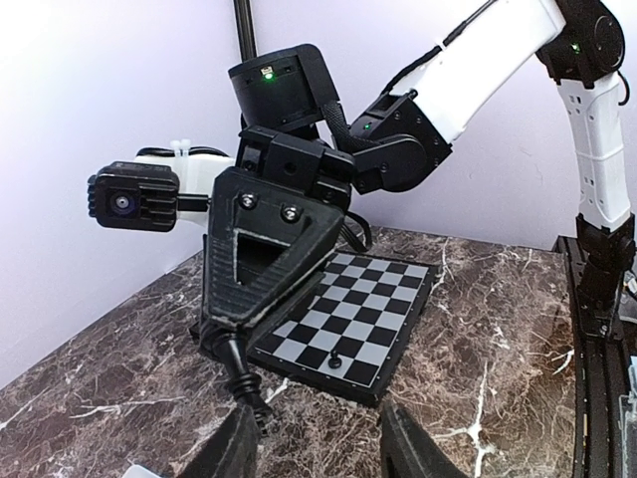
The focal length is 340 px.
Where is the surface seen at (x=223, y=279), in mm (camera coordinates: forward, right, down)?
(123, -32, 14)

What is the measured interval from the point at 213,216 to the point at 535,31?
0.953 ft

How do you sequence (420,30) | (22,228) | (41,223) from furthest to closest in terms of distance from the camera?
(420,30) > (41,223) > (22,228)

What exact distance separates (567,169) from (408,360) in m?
0.492

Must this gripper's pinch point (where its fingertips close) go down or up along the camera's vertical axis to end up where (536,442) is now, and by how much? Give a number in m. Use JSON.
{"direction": "down", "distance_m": 0.145}

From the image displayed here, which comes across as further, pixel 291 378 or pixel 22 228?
pixel 22 228

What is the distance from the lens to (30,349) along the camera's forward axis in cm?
43.0

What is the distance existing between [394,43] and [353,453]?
27.59 inches

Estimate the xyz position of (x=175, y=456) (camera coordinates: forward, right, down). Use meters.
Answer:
(0.289, -0.141, 0.226)

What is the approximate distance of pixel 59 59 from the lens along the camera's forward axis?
1.350ft

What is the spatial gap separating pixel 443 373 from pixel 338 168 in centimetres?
29.7

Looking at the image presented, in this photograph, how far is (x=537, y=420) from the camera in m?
0.265

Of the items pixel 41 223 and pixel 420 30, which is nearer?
pixel 41 223

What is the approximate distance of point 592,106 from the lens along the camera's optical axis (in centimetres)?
24.6

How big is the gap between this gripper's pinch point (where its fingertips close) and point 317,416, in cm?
27.0

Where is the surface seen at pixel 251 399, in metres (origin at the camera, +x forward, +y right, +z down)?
(0.106, -0.020, 0.054)

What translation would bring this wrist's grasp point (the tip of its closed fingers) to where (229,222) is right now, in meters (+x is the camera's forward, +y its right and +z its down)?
(0.052, -0.037, -0.062)

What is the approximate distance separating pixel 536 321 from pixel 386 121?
365mm

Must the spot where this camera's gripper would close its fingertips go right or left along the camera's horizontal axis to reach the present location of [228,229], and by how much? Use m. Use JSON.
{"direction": "left", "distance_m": 0.037}

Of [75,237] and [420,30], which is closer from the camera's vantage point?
[75,237]

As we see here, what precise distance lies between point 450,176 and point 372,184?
19.78 inches

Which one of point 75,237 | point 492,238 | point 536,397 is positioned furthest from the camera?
point 492,238

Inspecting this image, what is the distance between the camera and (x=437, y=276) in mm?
529

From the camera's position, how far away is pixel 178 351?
43.9 cm

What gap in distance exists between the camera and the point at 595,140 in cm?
26.7

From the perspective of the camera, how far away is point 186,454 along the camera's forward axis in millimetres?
291

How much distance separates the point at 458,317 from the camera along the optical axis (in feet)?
1.426
